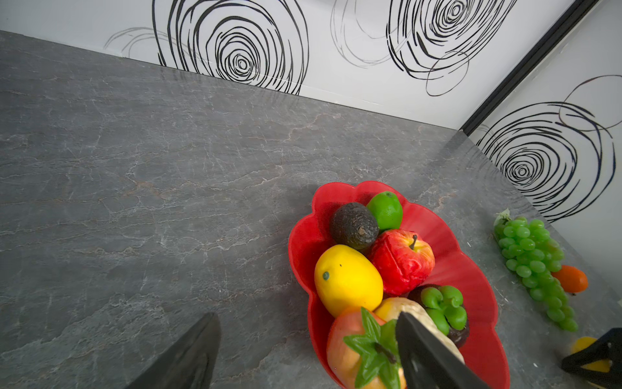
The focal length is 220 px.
Prompt: Quick one: the red fruit bowl at (471, 269) or the point at (547, 50), which is farther out from the camera?
Response: point at (547, 50)

Prompt: Quick one: the point at (303, 152) or the green calyx at (350, 344), which is farther out from the camera?
Response: point at (303, 152)

Prompt: Quick one: the point at (516, 117) or the point at (312, 126), which is farther out from the camera?
Response: point at (516, 117)

Prompt: Quick one: the point at (194, 52) or the point at (227, 215), which is farther out from the camera?
Response: point at (194, 52)

Prompt: How far apart, point to point, are the point at (547, 50) and the red fruit bowl at (471, 269)? Give it in inches. Leave out the unit.
Response: 27.6

Prompt: Estimate the true distance between the point at (516, 117) and the green calyx at (350, 344). Give it in inches. Leave out the unit.
Response: 33.5

Prompt: Find the depth of the point at (287, 124). Give it in inches. Leave out the unit.
Response: 17.2

